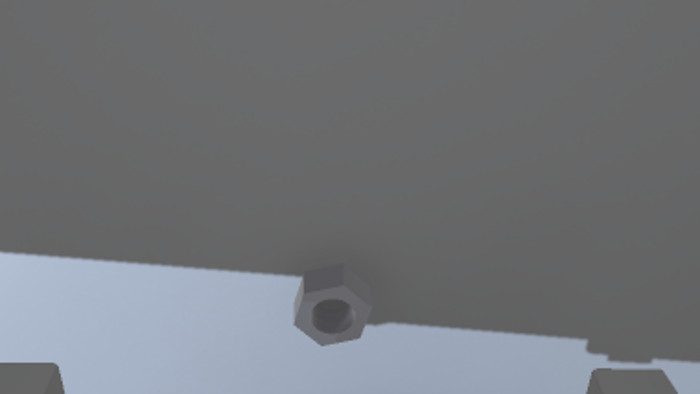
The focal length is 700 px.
Question: The spot at pixel <253, 389> to the nut near <332, 319>, how far?
Answer: 2.7 centimeters

Question: From where this photo was taken, how far away is the spot at pixel <389, 361>?
Answer: 14.6 centimeters

Question: What's the distance from my viewpoint to the nut near <332, 319>?
Answer: 13.5 centimeters

Question: Quick one: depth of the spot at pixel <382, 220>?
Answer: 12.8 centimeters

Question: If you stretched a string from the spot at pixel <43, 122> straight to the spot at pixel <389, 361>, how long would it be?
Answer: 8.1 centimeters

Question: Judge whether the spot at pixel <220, 30> lies more than 20 centimeters away from the camera.
Answer: no

